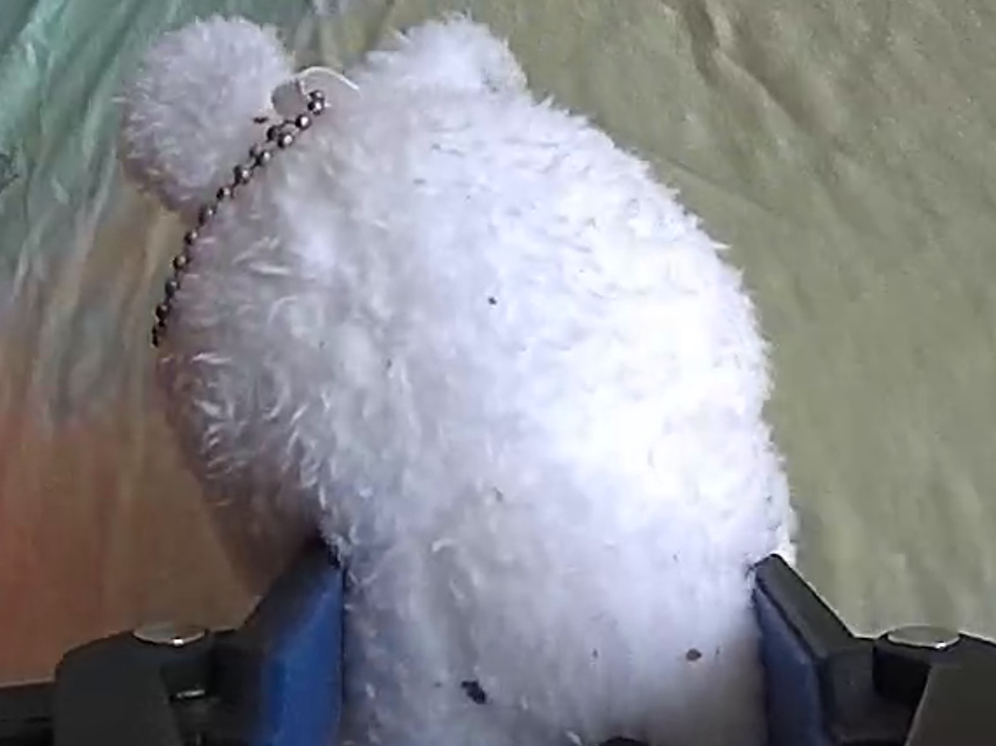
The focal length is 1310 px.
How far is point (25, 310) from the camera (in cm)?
36.9
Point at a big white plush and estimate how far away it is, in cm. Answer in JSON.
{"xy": [455, 338], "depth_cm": 13.2}
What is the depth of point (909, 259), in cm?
20.7
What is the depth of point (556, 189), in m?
0.141
